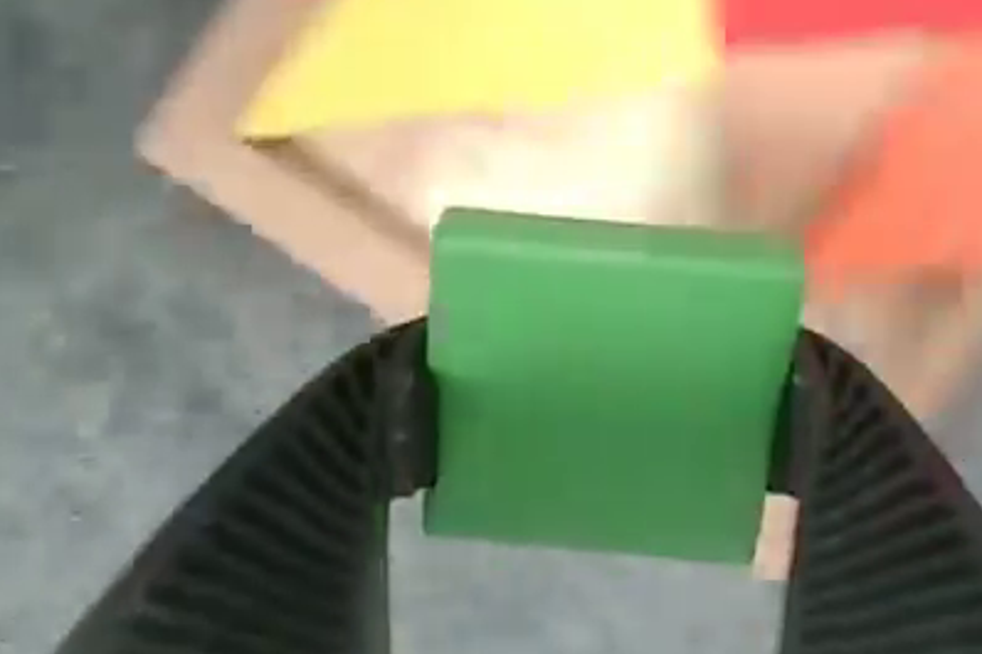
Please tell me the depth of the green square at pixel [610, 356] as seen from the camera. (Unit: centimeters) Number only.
11.4

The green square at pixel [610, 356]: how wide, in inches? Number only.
1.4

